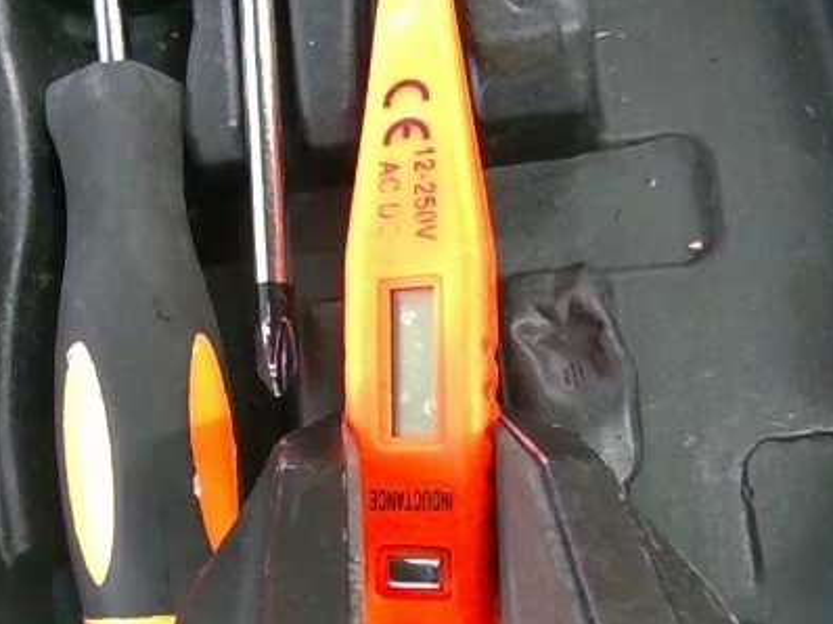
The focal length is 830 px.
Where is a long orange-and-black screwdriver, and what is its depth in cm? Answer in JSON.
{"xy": [134, 457], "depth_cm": 10.2}
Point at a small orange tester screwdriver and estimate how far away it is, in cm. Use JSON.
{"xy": [417, 290], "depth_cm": 9.5}
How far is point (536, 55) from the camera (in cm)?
10.3
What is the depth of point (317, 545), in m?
0.07
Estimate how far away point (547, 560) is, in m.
0.07
